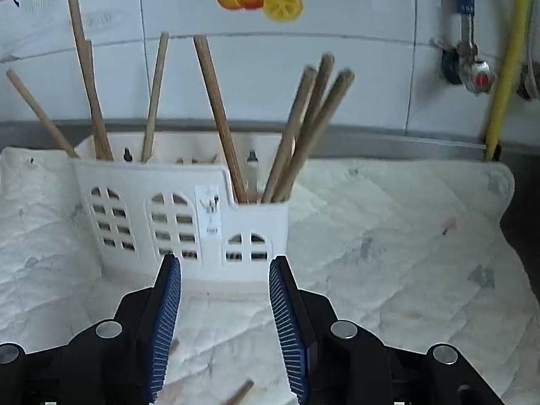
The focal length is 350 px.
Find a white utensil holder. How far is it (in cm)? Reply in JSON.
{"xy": [173, 203], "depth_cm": 27.6}
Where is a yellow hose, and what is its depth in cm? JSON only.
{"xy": [508, 79], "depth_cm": 29.3}
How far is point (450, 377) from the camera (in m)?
0.053
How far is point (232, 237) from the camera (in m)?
0.287
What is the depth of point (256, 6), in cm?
36.0
